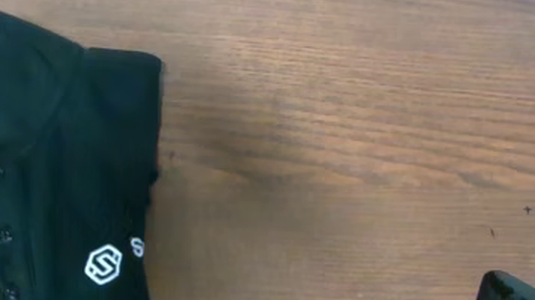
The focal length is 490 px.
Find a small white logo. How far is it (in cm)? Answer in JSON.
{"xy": [104, 264], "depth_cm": 29.5}
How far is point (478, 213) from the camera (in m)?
0.370
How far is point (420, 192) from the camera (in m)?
0.376
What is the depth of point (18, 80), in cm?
34.1
